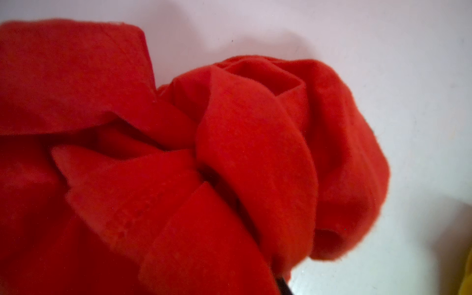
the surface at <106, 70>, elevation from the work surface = 58 mm
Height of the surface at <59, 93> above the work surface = 63 mm
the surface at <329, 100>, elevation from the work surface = 52 mm
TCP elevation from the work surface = 30 mm
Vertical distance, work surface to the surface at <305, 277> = 0 mm
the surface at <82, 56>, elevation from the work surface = 61 mm
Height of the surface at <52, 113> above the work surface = 63 mm
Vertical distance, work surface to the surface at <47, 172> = 63 mm
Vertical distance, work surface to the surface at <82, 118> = 60 mm
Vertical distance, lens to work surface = 123 mm
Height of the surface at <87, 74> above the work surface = 61 mm
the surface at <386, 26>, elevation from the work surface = 0 mm
